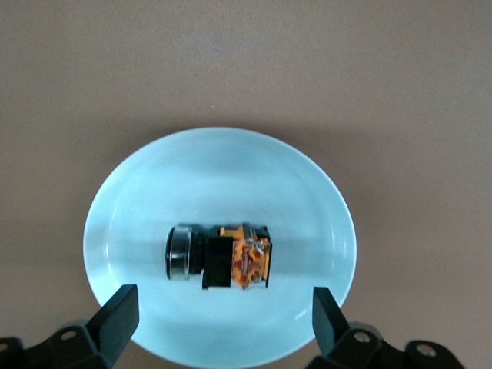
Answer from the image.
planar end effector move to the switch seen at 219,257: 0.7 cm left and 1.2 cm up
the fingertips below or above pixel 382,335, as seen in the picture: above
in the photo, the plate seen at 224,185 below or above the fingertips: above
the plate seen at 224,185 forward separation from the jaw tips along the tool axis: 4.7 cm
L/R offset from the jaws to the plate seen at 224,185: 0.5 cm left
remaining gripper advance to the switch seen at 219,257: 2.3 cm
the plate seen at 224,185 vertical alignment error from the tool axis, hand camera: 5.5 cm up
